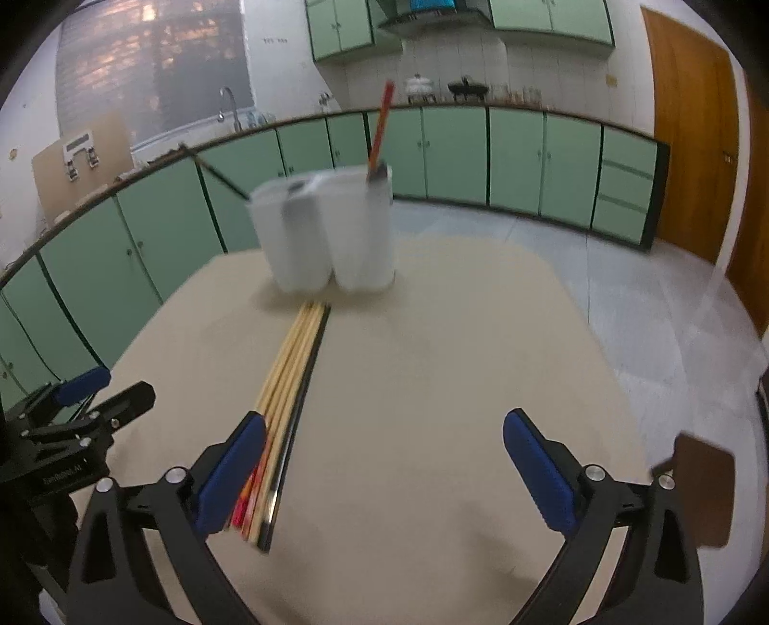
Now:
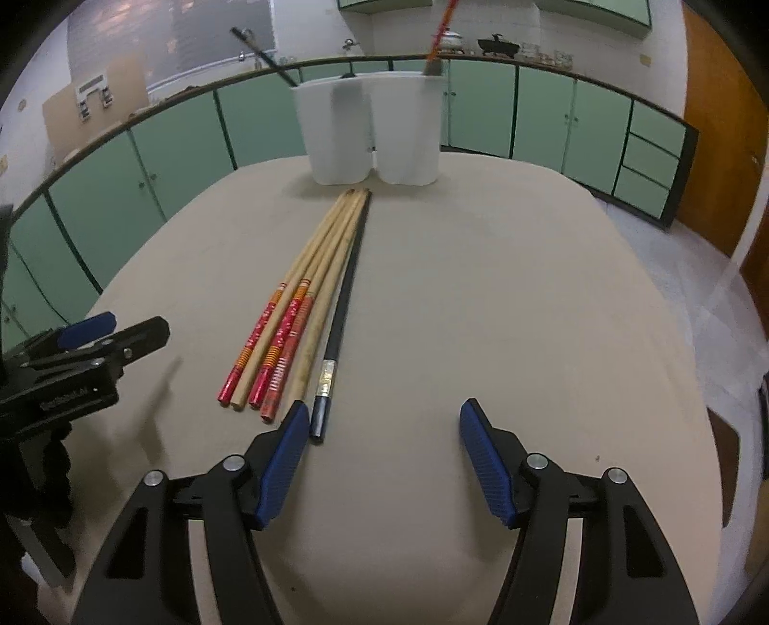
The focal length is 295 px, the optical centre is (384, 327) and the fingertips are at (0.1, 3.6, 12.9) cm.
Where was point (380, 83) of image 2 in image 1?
[327, 198]
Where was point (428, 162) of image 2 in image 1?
[382, 268]
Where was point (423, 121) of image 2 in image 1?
[370, 229]
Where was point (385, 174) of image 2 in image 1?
[342, 281]
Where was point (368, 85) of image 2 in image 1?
[317, 199]
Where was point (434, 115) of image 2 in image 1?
[380, 222]
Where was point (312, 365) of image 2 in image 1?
[271, 500]
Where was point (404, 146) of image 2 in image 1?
[356, 255]
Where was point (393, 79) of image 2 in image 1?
[338, 194]
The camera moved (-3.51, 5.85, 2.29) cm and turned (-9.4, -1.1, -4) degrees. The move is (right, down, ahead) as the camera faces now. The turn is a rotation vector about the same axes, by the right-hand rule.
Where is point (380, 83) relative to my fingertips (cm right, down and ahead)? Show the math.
Same point in image 1: (327, 198)
Lens distortion: too large to triangulate
Depth by eye ≈ 19.5 cm
Right of the camera ≈ -0.3 cm
Down from the camera ≈ -21.6 cm
Offset = (right, down, depth) − fingertips = (-0.3, -21.6, 19.5) − (0.1, 3.6, 12.9) = (-0.4, -25.2, 6.6) cm
Would the fingertips close on that exact spot? no
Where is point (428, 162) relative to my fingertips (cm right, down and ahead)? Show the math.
Same point in image 1: (382, 268)
Lens distortion: too large to triangulate
Depth by eye ≈ 26.2 cm
Right of the camera ≈ 4.5 cm
Down from the camera ≈ -16.6 cm
Offset = (right, down, depth) − fingertips = (4.5, -16.6, 26.2) − (0.1, 3.6, 12.9) = (4.4, -20.2, 13.3) cm
Would the fingertips close on that exact spot? no
